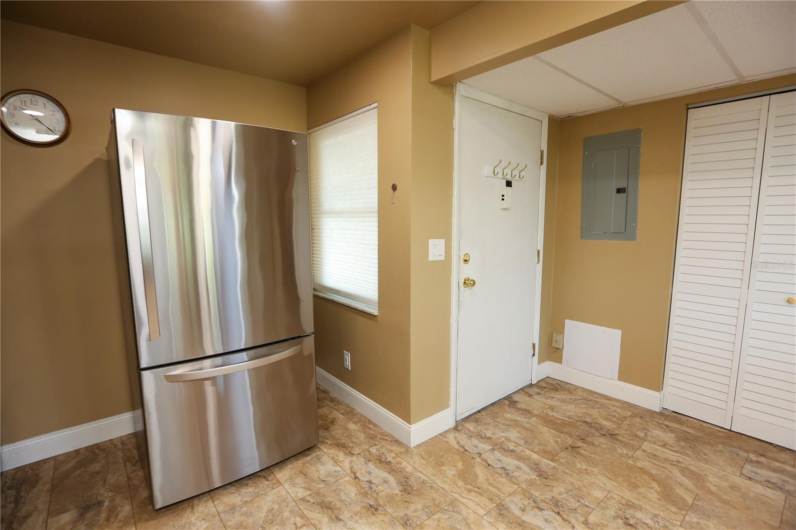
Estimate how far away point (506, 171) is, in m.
2.562
